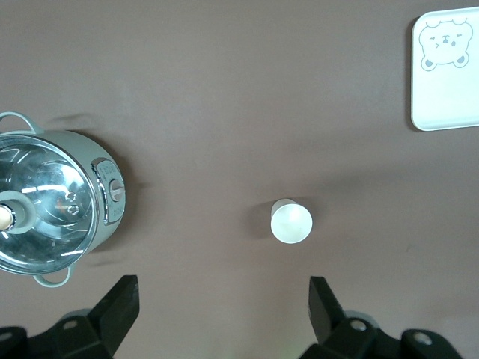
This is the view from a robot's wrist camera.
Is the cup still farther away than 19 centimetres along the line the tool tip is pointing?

yes

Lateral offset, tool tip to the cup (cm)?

right: 10.1 centimetres

